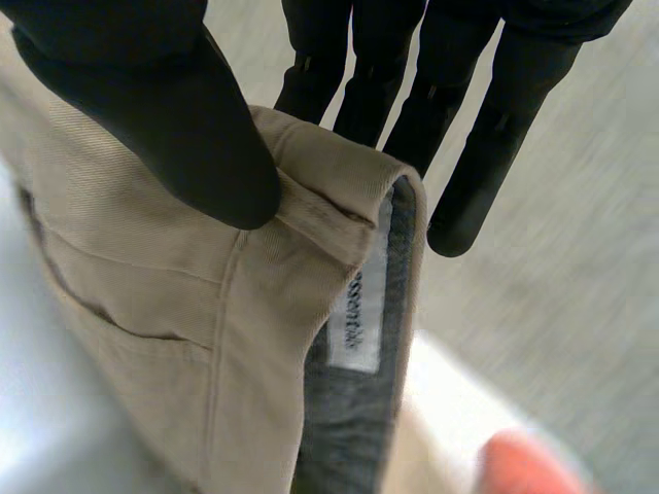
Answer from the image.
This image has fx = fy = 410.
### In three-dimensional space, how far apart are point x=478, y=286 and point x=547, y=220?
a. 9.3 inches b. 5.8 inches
b.

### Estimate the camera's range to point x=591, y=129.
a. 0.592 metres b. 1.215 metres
a.

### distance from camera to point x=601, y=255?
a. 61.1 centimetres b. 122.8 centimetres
a.

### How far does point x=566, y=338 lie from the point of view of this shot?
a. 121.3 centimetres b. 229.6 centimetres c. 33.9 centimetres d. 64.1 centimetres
d.

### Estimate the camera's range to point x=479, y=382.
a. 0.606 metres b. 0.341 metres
a.

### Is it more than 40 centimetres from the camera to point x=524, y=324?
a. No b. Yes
b.

